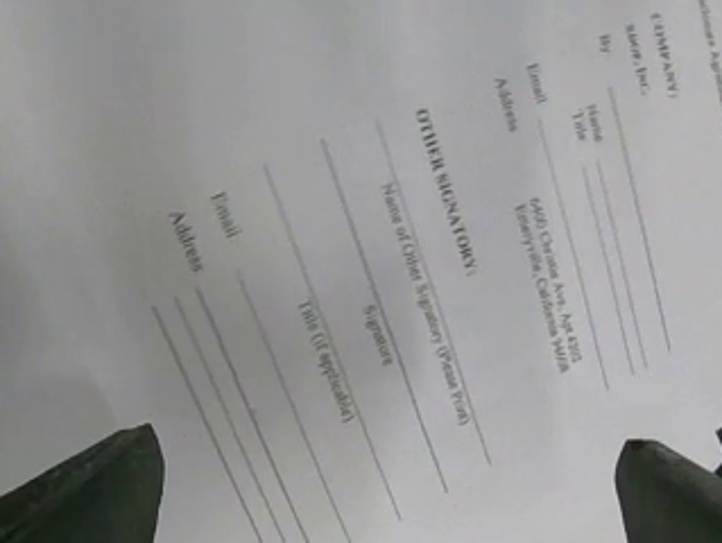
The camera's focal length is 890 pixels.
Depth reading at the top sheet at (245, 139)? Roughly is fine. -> approx. 7 inches
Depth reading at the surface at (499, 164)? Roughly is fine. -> approx. 8 inches
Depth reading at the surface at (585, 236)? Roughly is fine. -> approx. 8 inches
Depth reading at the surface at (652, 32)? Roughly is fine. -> approx. 9 inches
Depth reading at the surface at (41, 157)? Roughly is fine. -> approx. 6 inches
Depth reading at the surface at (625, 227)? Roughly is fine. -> approx. 9 inches
